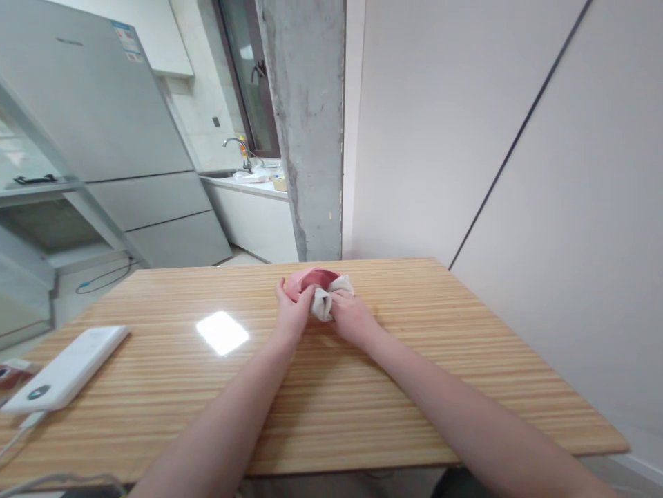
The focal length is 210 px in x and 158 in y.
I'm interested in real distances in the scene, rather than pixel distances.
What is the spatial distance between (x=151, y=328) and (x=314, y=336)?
0.351 meters

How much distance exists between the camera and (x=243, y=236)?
165.4 centimetres

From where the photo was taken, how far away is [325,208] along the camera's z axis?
29.22 inches

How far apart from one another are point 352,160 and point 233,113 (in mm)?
1747

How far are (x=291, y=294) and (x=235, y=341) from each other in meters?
0.190

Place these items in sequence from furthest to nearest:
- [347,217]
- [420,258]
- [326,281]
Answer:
[347,217] > [420,258] > [326,281]

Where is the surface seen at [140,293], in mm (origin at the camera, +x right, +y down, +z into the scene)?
(-501, 155, 543)

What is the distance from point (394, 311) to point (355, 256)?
47.3 cm

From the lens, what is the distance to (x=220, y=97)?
1637 millimetres

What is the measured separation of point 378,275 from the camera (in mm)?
552

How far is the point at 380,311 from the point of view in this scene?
0.451 meters

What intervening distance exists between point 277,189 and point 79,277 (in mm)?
2108

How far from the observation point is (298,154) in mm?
678

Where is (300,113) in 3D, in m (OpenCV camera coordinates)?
(-0.087, -0.499, 0.585)

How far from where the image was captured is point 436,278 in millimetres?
538

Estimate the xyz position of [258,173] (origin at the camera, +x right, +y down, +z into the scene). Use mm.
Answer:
(-432, -592, 1245)

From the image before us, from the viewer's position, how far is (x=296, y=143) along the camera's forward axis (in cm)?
65.4

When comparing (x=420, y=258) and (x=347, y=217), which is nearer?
(x=420, y=258)

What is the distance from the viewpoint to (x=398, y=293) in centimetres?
49.3

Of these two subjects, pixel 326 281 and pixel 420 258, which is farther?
pixel 420 258

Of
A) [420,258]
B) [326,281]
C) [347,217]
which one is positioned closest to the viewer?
[326,281]

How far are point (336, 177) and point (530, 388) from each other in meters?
0.683
